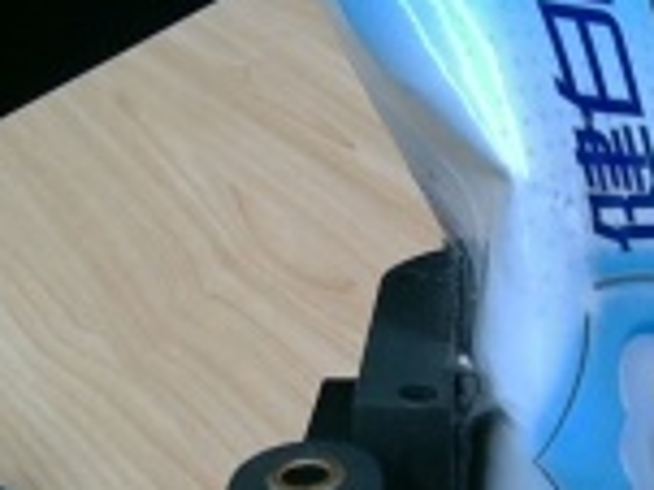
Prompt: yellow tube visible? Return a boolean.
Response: false

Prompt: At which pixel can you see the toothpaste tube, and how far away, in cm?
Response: [547, 171], 8 centimetres

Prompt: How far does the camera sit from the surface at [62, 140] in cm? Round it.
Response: It's roughly 53 centimetres from the lens.

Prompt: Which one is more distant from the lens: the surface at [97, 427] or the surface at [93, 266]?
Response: The surface at [93, 266] sits farther back.

